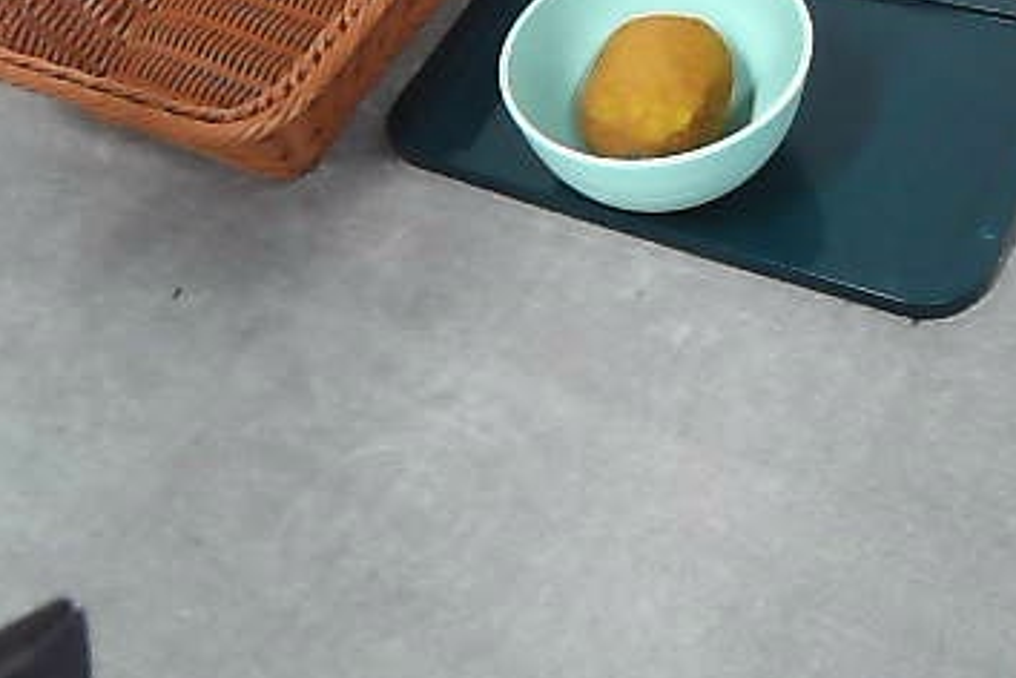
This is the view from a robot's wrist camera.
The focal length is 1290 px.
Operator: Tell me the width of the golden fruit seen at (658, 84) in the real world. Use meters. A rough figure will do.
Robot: 0.06 m.
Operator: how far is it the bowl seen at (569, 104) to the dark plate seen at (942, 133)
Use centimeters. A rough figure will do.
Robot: 15 cm.
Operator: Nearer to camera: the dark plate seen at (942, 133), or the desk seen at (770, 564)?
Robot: The desk.
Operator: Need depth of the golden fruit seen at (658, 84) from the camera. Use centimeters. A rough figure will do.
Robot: 49 cm.
